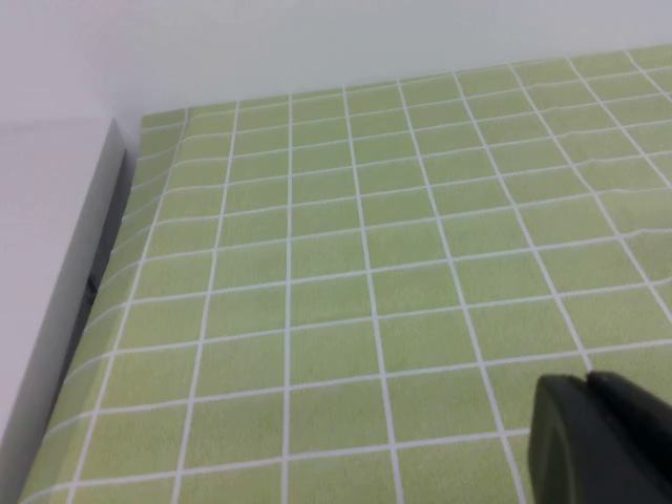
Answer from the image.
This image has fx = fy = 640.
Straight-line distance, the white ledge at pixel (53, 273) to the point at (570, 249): 338 mm.
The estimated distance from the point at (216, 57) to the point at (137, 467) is 392 mm.
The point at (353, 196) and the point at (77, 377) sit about 219 mm from each other.
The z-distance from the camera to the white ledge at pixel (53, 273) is 438 mm.
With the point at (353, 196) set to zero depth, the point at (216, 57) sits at 118 mm.
